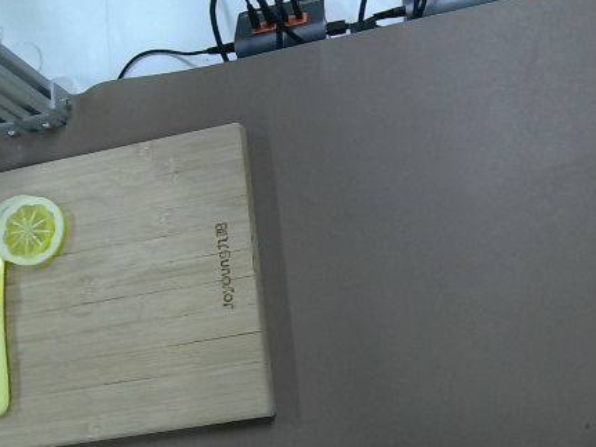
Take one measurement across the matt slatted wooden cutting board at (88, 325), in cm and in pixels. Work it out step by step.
Actual span ~ 23.8 cm
Endpoints: (66, 159), (103, 438)
Apparent span = sqrt((103 - 66)**2 + (438 - 159)**2) = 281 px
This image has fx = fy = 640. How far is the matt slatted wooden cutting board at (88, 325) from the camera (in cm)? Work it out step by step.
Distance = focal length * actual span / apparent span = 640 * 23.8 / 281 = 54.2 cm
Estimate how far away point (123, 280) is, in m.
0.516
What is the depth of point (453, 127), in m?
0.509
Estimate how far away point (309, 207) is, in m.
0.518
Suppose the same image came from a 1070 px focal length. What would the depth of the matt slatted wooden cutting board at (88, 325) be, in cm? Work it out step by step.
Distance = focal length * actual span / apparent span = 1070 * 23.8 / 281 = 90.6 cm
